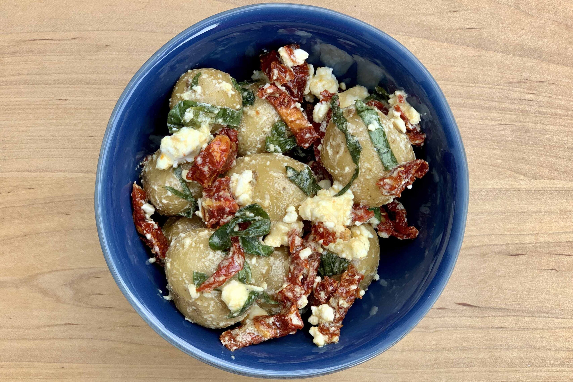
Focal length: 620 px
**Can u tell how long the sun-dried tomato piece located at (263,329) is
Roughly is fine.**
4 cm

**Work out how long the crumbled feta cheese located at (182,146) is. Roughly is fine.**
3 cm

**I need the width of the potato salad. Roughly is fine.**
12 cm

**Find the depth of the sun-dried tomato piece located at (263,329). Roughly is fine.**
27 cm

